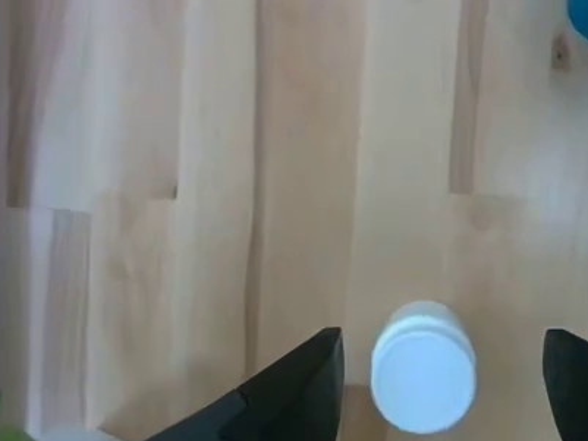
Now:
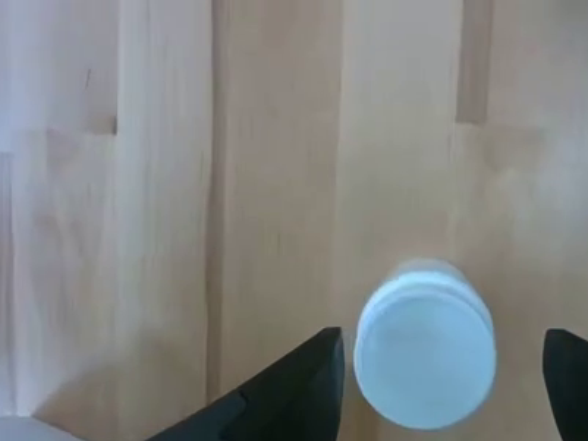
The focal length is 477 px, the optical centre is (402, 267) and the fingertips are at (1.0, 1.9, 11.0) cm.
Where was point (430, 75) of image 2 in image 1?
[428, 156]
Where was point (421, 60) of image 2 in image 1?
[421, 144]
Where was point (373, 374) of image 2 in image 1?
[386, 394]
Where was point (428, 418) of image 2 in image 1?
[426, 423]
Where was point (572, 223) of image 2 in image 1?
[541, 271]
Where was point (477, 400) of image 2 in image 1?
[463, 410]
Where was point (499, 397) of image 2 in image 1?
[483, 409]
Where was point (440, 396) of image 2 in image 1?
[434, 406]
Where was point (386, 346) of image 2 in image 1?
[395, 372]
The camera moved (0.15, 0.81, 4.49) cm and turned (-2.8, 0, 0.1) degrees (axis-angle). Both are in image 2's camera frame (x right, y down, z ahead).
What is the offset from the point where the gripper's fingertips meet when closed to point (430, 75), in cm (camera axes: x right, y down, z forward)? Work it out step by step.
Match in image 1: (428, 156)
Lens distortion: small
Without the rotation = (428, 156) rotated by (2.8, 0, -0.1) degrees = (428, 131)
Shift in y = 131 - 75 = 56 px
Pixels from centre = 131 - 267 = -136 px
Depth = (focal length * move down - pixels from centre * move ahead) / shift = (477 * 0.81 - (-136) * 4.49) / 56 = (386.37 - (-610.64)) / 56 = 997.01 / 56 = 17.8 cm
Right of the camera = (x - centre x) * depth / focal length = (430 - 402) * 17.8 / 477 = 1.0 cm
Down from the camera = (y - centre y) * depth / focal length = (75 - 267) * 17.8 / 477 = -7.2 cm
Offset = (right, down, depth) - fingertips = (1.0, -7.2, 17.8) - (1.0, 1.9, 11.0) = (0.0, -9.1, 6.8) cm
Between the fingers? no
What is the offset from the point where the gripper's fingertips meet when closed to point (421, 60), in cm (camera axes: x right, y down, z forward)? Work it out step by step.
Match in image 1: (421, 144)
Lens distortion: small
Without the rotation = (421, 144) rotated by (2.8, 0, -0.1) degrees = (421, 119)
Shift in y = 119 - 60 = 59 px
Pixels from centre = 119 - 267 = -148 px
Depth = (focal length * move down - pixels from centre * move ahead) / shift = (477 * 0.81 - (-148) * 4.49) / 59 = (386.37 - (-664.52)) / 59 = 1050.89 / 59 = 17.8 cm
Right of the camera = (x - centre x) * depth / focal length = (421 - 402) * 17.8 / 477 = 0.7 cm
Down from the camera = (y - centre y) * depth / focal length = (60 - 267) * 17.8 / 477 = -7.7 cm
Offset = (right, down, depth) - fingertips = (0.7, -7.7, 17.8) - (1.0, 1.9, 11.0) = (-0.3, -9.6, 6.8) cm
Between the fingers? no
